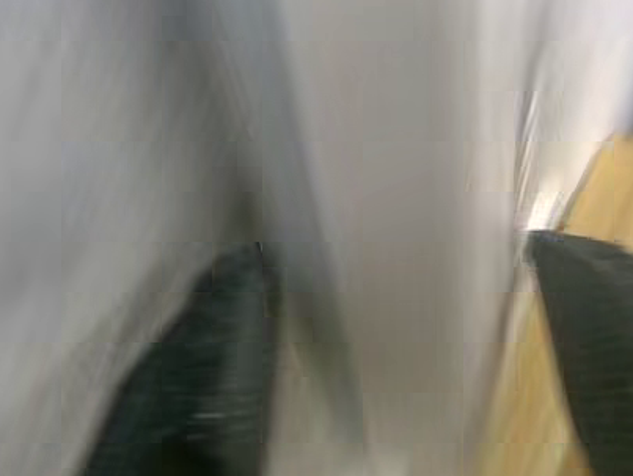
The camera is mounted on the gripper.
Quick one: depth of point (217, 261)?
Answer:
About 8.7 centimetres
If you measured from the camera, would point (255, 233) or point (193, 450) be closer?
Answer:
Point (193, 450)
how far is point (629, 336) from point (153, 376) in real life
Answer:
About 5.4 centimetres
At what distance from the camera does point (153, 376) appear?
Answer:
About 7.1 centimetres
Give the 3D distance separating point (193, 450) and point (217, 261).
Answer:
About 2.8 centimetres
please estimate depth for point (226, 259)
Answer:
About 8.6 centimetres
